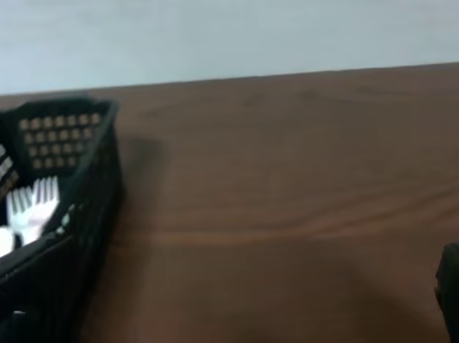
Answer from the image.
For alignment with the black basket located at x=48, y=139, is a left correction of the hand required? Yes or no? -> yes
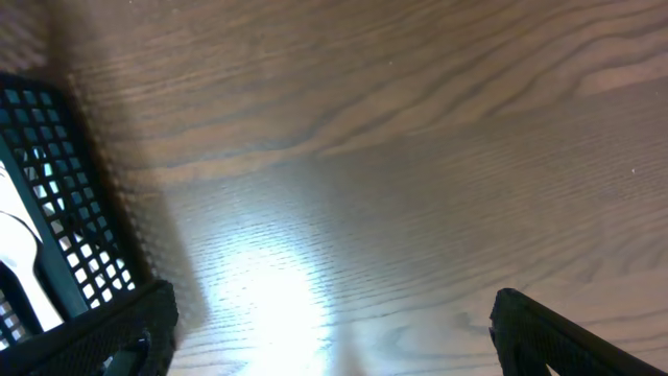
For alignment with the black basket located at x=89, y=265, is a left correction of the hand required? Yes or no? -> yes
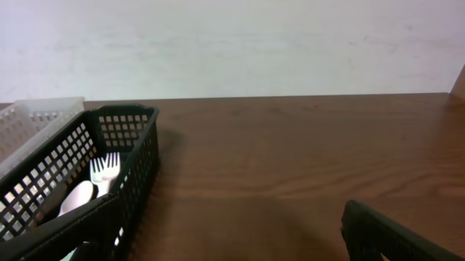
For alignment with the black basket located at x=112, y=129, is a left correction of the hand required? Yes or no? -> yes
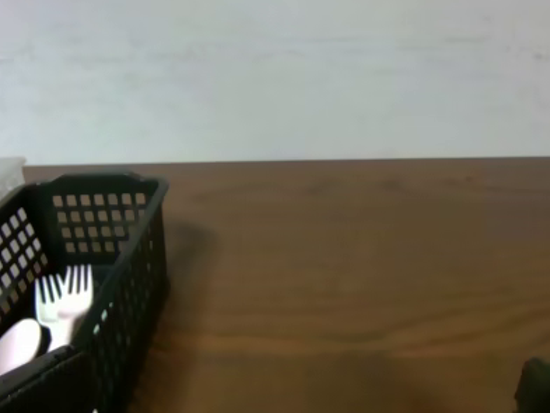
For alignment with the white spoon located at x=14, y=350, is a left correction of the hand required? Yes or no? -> yes
